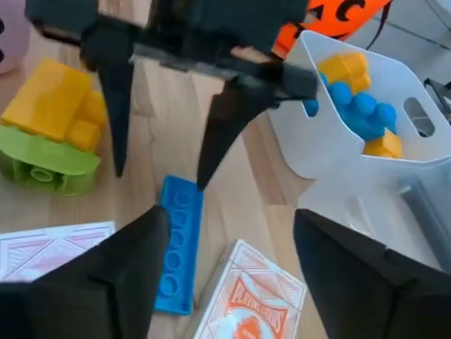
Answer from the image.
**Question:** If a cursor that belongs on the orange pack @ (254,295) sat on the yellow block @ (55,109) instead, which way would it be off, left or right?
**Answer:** left

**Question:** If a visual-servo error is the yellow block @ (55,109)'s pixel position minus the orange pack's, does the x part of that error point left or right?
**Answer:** left

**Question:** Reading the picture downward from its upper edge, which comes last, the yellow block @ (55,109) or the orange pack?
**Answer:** the orange pack

